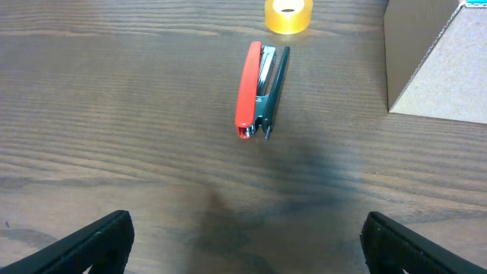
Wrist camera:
Camera view: the yellow tape roll left or right of the gripper?
Answer: right
In the wrist camera image, does the gripper need to move up or down to point straight at the yellow tape roll?
Answer: Move up in the image.
Forward gap along the gripper's axis between gripper tips and the yellow tape roll?
Answer: 21.6 centimeters forward.
